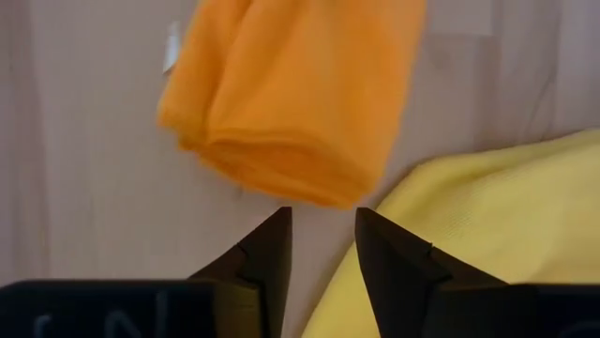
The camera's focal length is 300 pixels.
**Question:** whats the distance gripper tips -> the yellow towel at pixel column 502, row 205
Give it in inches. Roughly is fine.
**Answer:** 4

